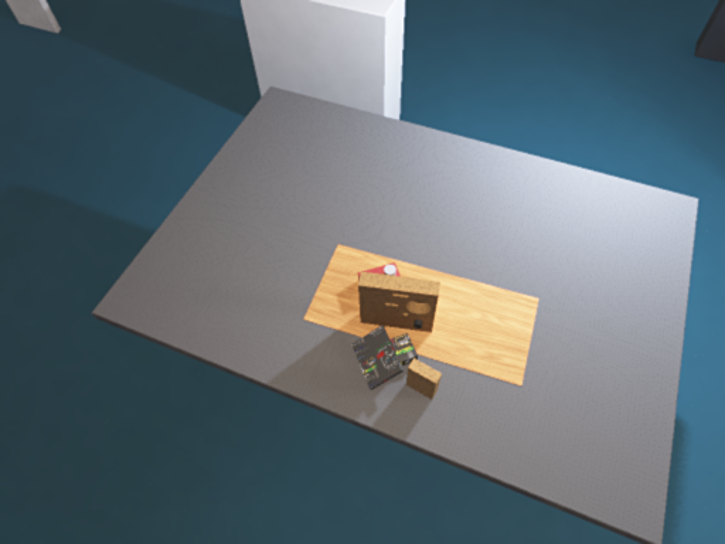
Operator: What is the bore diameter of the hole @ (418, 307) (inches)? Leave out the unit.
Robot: 2.0
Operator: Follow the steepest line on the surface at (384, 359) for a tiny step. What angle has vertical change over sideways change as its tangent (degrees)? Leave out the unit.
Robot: 29
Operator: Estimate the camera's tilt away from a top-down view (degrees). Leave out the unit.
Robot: 33
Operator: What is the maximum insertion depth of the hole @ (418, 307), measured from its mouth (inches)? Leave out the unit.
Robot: 1.0
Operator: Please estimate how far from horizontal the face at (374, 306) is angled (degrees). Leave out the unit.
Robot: 90
